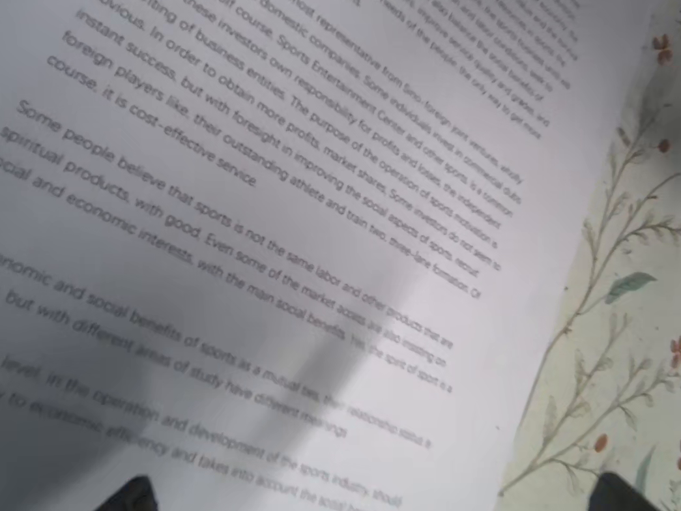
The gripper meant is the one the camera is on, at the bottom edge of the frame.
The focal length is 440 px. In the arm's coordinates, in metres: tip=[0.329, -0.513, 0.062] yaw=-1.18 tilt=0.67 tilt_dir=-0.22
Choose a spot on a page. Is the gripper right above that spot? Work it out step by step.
Page: at (220, 162)
Going straight down, the gripper lands at: (311, 441)
Gap right in the picture ≈ -0.027 m
Gap up in the picture ≈ 0.075 m
Picture right, in the arm's axes = (cos(yaw), sin(yaw)) = (cos(-1.18), sin(-1.18)) = (0.381, -0.925)
Picture up, in the arm's axes = (-sin(yaw), cos(yaw)) = (0.925, 0.381)
Move = gap right × picture right + gap up × picture up = -0.027 × (0.381, -0.925) + 0.075 × (0.925, 0.381) = (0.059, 0.054) m
Target = tip + move = (0.329, -0.513) + (0.059, 0.054) = (0.388, -0.459) m
Length of the move = √(0.059² + 0.054²) = 0.080 m
Lined up (within 0.02 m)? 0.080 ≥ 0.02, so no
